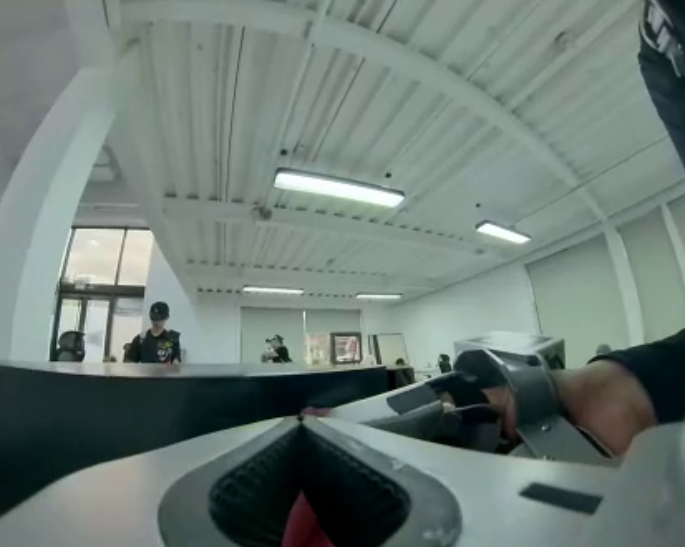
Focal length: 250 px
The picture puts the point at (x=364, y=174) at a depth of 2.5 metres.
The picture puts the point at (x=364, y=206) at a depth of 3.0 metres.
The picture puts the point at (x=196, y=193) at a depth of 2.3 metres.
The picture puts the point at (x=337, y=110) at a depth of 1.7 metres.
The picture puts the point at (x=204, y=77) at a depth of 1.3 metres.
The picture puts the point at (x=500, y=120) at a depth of 1.7 metres.
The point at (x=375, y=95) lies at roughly 1.7 metres from the camera.
